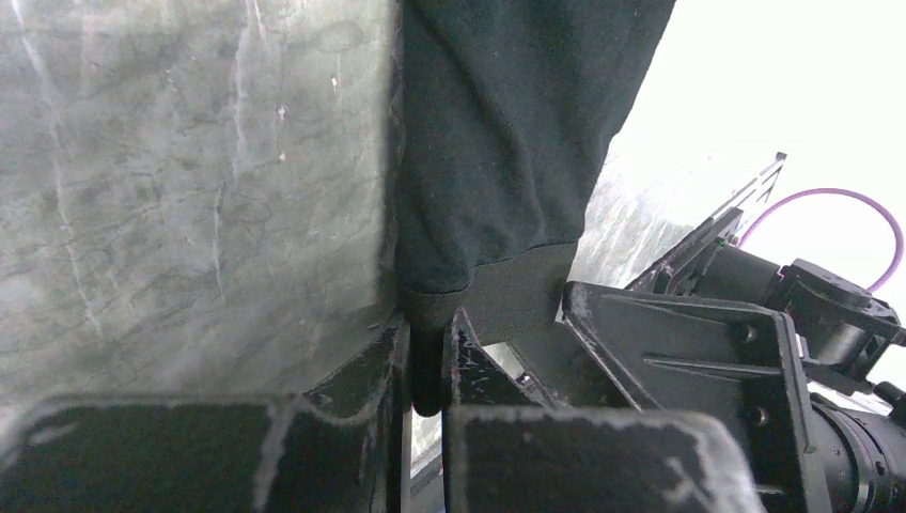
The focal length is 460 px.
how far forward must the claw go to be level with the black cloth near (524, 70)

4.0 centimetres

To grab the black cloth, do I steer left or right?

Right

